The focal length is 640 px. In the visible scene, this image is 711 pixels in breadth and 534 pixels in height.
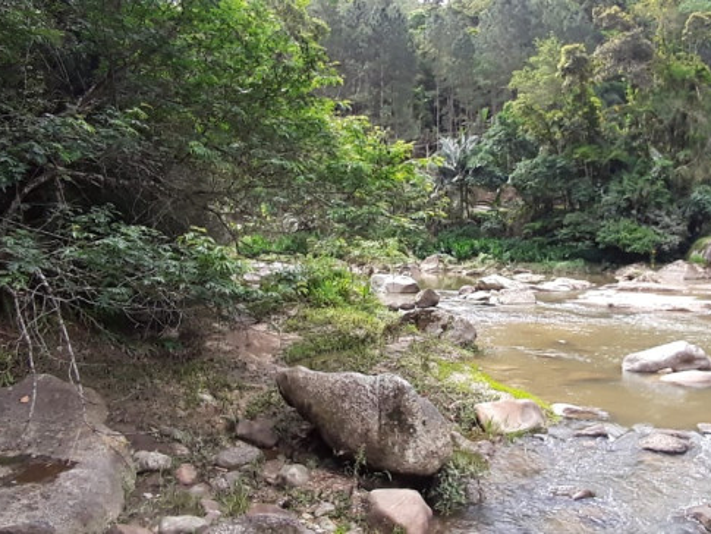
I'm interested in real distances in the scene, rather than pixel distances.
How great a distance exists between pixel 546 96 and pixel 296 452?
25.4 m

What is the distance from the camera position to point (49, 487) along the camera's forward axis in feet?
11.0

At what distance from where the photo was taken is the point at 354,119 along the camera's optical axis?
7962 mm

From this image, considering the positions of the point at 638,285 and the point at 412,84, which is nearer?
the point at 638,285

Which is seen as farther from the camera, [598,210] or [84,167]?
[598,210]

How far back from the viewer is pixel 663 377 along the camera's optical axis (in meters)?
7.55

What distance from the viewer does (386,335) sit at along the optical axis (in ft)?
28.3

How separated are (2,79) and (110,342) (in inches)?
86.4

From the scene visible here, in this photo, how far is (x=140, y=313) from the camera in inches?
228

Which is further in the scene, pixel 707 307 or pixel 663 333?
pixel 707 307

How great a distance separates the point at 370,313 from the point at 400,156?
11.4 feet

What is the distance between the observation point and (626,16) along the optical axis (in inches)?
1033

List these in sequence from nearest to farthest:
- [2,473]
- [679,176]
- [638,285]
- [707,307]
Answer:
1. [2,473]
2. [707,307]
3. [638,285]
4. [679,176]

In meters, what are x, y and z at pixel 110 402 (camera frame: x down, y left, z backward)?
(0.97, 1.72, -4.85)

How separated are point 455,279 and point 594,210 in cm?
739

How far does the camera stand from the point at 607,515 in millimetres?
4072

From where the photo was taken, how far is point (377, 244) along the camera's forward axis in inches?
284

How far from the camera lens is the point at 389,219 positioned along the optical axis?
22.3 feet

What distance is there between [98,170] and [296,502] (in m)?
3.39

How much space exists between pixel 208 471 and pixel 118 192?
298 centimetres

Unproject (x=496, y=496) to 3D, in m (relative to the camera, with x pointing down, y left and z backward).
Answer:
(1.58, -0.97, -4.34)

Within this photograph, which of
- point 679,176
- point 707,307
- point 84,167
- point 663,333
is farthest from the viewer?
point 679,176

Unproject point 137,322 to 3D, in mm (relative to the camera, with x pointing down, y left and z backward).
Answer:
(473, 1854, -5813)
